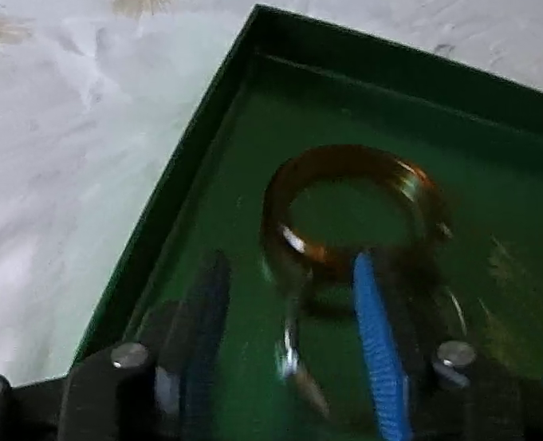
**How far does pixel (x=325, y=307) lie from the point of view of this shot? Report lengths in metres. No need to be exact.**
0.19

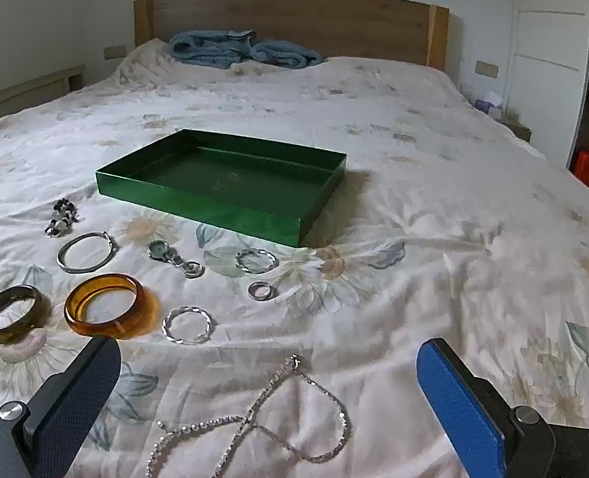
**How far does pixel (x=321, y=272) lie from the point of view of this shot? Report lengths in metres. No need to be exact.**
0.32

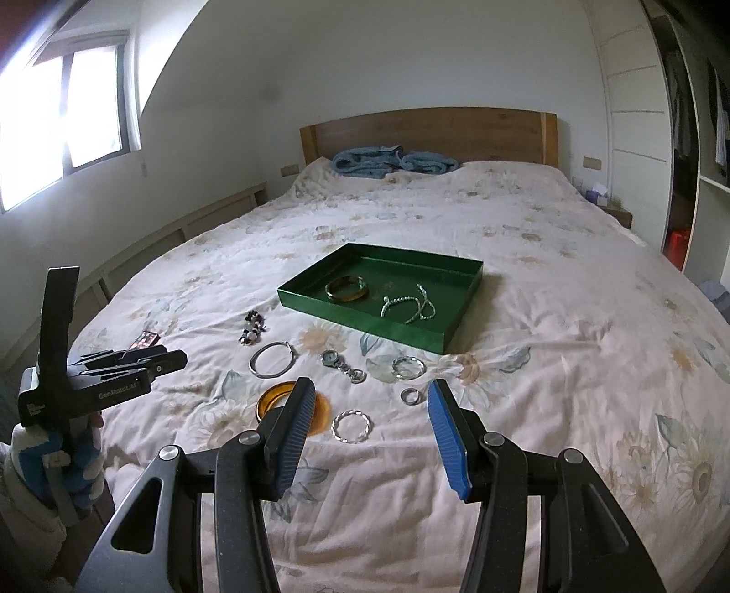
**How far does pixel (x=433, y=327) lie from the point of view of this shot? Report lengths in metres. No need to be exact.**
0.38

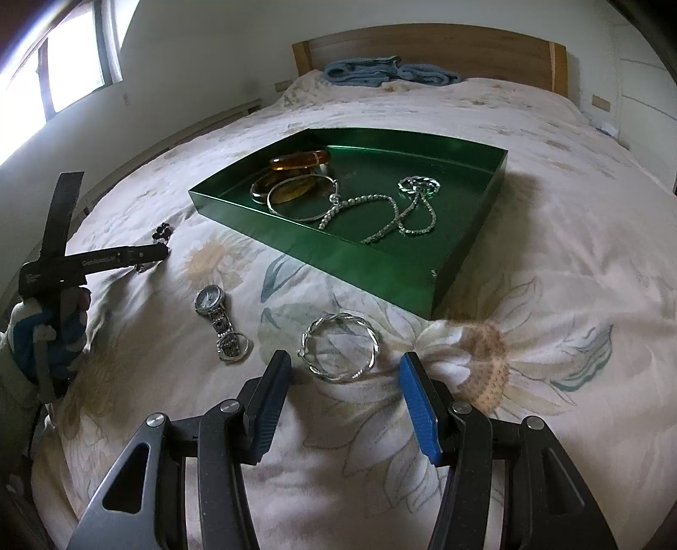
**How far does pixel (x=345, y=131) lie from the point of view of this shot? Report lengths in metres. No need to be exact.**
0.32

